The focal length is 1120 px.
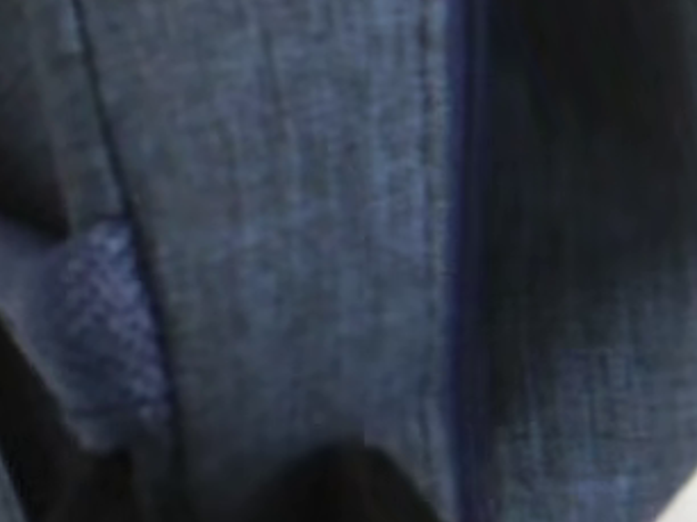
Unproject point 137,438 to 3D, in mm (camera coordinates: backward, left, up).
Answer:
(-97, 18, -16)

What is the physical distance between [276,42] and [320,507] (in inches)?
1.70

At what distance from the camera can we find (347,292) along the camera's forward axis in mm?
104

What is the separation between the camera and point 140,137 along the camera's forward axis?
9.3 cm

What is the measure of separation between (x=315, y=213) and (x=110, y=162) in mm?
19

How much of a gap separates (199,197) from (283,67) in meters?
0.014

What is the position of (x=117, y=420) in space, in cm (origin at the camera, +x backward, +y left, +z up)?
(-9.6, 2.0, -1.4)

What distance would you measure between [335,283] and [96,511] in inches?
1.16

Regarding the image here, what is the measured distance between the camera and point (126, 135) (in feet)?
0.306

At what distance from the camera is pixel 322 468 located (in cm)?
10.8

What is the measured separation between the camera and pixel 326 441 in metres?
0.107

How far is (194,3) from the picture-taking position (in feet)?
0.308

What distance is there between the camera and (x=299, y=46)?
0.098 meters

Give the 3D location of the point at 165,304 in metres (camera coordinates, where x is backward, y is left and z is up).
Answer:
(-0.095, 0.016, -0.004)

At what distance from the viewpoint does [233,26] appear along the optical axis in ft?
0.312

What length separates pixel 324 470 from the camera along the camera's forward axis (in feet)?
0.355
